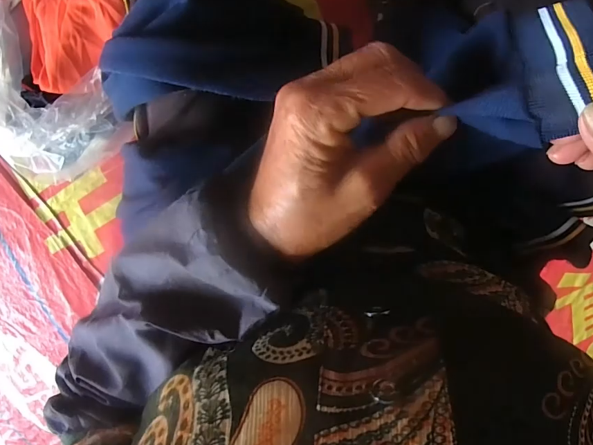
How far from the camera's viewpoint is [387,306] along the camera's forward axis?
22.3cm

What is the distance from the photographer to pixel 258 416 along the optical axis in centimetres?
17.6

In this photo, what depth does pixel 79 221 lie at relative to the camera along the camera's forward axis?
2.645ft

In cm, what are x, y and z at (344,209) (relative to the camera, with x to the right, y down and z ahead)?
(2.2, -0.6, 19.1)

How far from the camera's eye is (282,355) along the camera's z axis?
203mm

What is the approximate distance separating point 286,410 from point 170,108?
216 mm

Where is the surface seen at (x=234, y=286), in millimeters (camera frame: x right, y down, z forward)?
(-31, 31, 207)

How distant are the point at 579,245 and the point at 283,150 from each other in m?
0.251

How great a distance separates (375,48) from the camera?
0.192m

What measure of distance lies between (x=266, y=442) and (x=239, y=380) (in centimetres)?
3.6

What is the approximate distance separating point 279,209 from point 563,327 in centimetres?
102.8

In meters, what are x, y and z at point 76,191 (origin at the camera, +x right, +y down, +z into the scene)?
(-0.455, -0.068, 0.785)

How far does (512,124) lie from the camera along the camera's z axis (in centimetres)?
17.5

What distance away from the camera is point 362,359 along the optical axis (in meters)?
0.192

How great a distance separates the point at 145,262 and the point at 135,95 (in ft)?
0.456

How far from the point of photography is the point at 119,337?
24.2cm

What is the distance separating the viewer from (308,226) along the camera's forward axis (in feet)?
0.646
